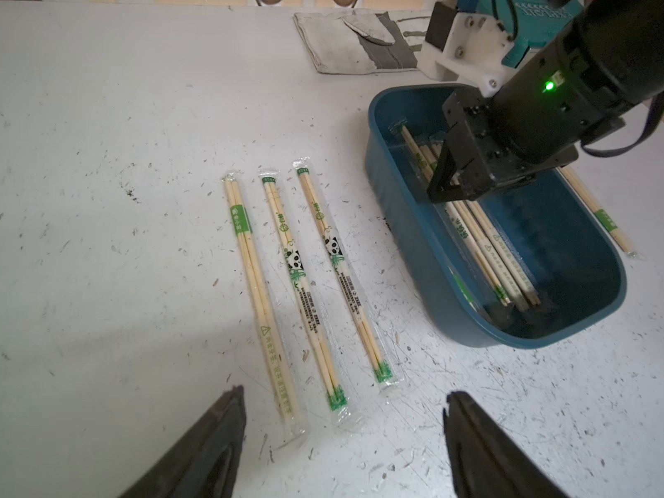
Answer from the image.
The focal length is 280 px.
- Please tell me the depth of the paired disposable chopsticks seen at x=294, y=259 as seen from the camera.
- Estimated at 24.5cm.
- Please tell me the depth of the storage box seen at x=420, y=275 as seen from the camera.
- Estimated at 23.3cm.
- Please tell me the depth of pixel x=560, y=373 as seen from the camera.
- Estimated at 23.5cm.
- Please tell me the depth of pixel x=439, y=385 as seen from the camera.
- Estimated at 21.8cm.
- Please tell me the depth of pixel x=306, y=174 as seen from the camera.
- Estimated at 28.7cm.
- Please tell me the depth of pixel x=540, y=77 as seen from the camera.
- Estimated at 15.6cm.
